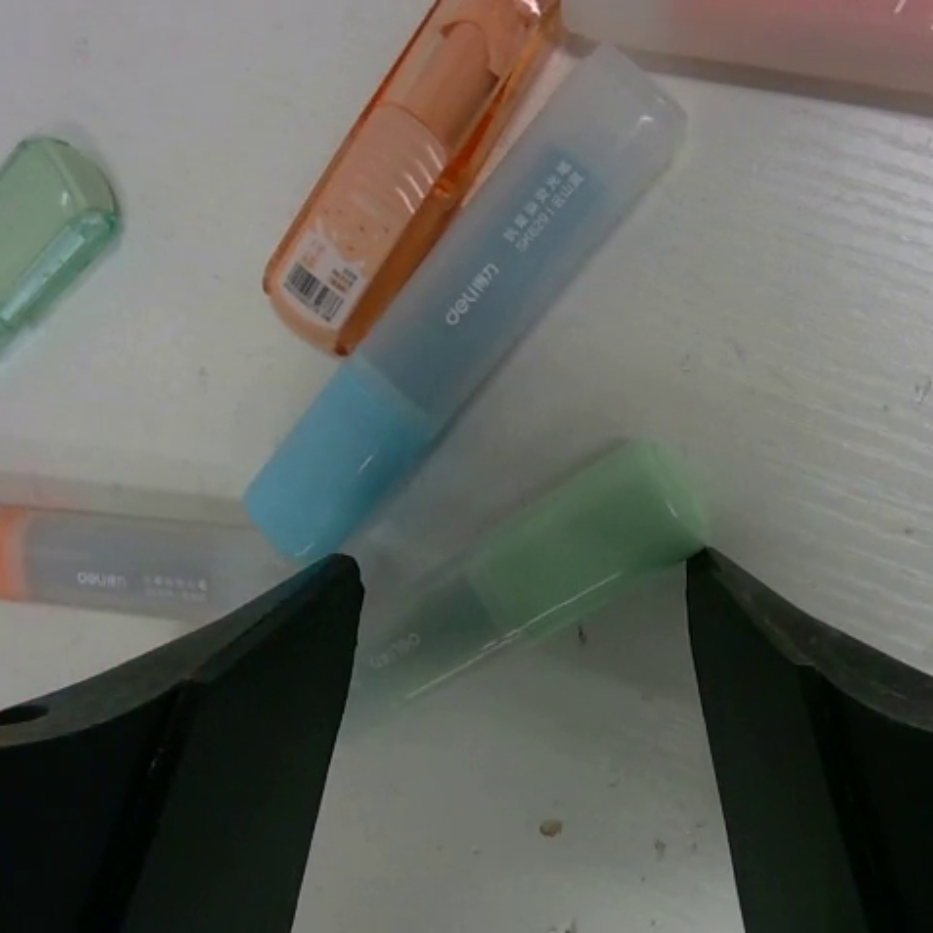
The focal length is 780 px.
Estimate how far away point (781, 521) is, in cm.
14.6
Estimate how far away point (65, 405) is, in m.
0.192
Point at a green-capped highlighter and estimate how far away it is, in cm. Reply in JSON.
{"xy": [44, 218], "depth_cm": 17.0}
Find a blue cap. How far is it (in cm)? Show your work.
Position in the image: (360, 439)
Edge pixels: (291, 432), (381, 502)
Size in the image = √((381 − 291)² + (502 − 432)²) = 114 px
Real size ≈ 2.3 cm
Depth = focal length × real size ÷ size in the image = 780 × 2.3 ÷ 114 = 15.7 cm
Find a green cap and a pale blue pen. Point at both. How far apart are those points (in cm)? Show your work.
Green cap: pixel (621, 521), depth ≈ 14.8 cm
Pale blue pen: pixel (605, 135), depth ≈ 13.7 cm
Offset in the image plane ≈ 6.9 cm
Depth offset = 14.8 − 13.7 = 1.1 cm
Distance = √(offset in the image plane² + depth offset²) = √(6.9² + 1.1²) = 7.0 cm
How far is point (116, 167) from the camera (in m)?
0.176
